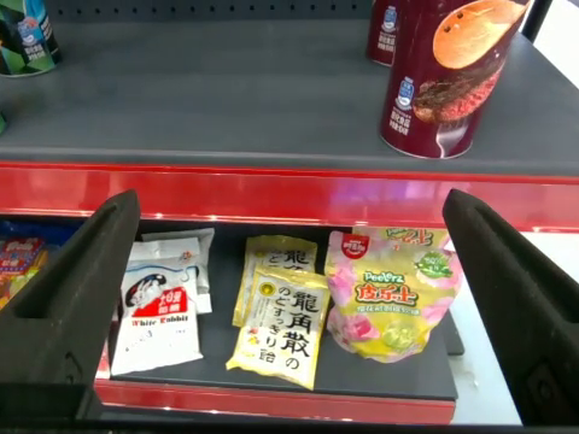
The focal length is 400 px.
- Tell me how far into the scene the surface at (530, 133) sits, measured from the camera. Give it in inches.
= 11.9
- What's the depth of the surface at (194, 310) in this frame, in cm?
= 62.4
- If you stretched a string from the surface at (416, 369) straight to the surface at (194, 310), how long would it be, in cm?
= 34.9
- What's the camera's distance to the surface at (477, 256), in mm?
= 114
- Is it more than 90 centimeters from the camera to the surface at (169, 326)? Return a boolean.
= false
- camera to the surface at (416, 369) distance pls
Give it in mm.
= 612
